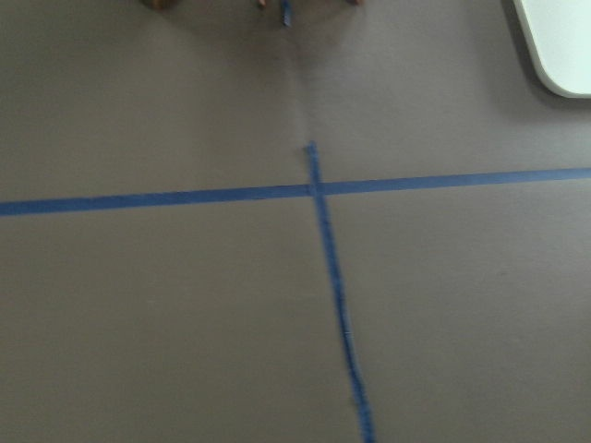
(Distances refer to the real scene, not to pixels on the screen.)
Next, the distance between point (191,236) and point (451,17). 32.4 cm
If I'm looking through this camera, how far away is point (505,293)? 35.0 cm
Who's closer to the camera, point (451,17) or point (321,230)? Point (321,230)
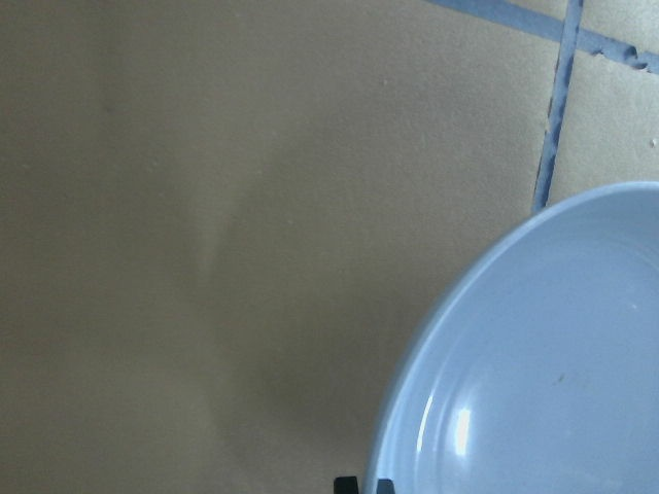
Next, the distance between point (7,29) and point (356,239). 13.8 cm
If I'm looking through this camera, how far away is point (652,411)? 20.3 cm
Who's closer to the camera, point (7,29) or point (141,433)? Point (7,29)
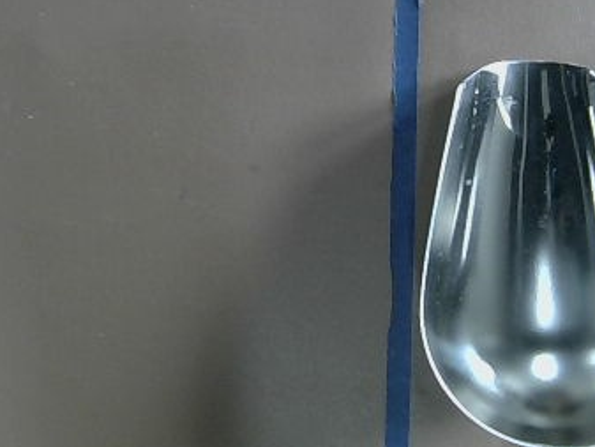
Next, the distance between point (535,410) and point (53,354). 20.0 cm
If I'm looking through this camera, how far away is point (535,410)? 31.8 cm
